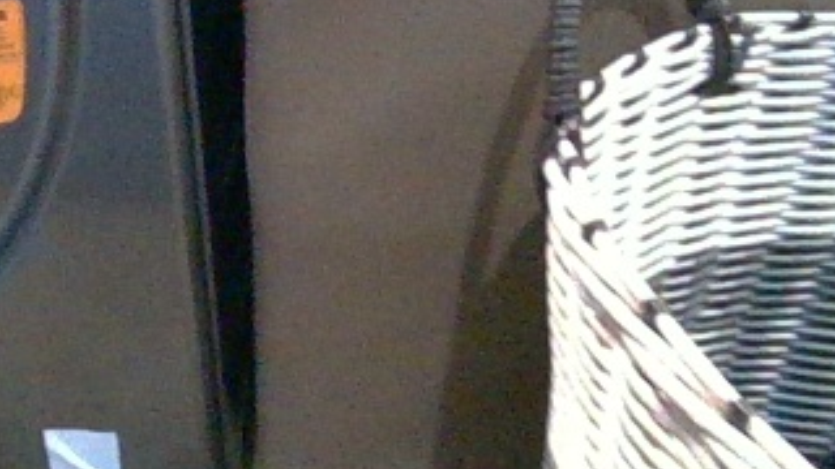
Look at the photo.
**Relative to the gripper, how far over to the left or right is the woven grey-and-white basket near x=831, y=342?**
Right 22.6 cm.

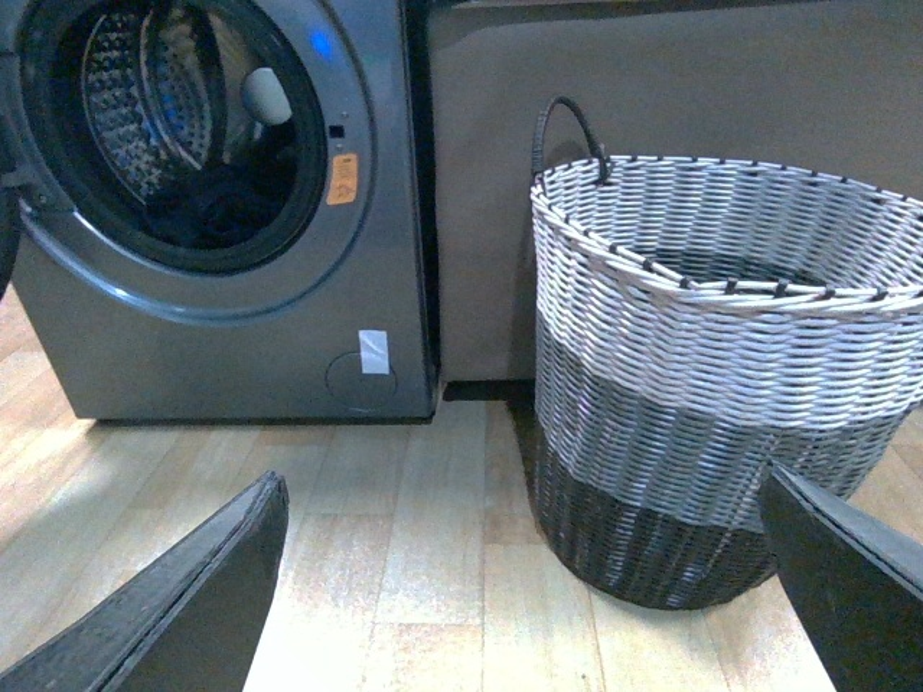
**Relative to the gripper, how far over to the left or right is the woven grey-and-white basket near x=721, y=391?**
Right 20.2 cm.

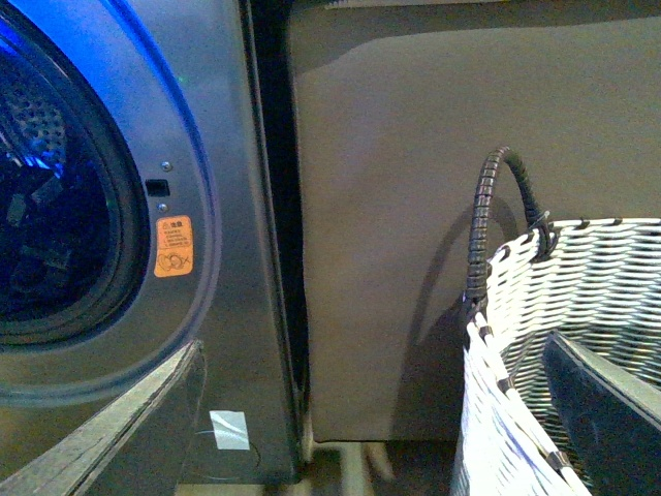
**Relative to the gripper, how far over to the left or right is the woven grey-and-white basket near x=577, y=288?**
Right 22.9 cm.

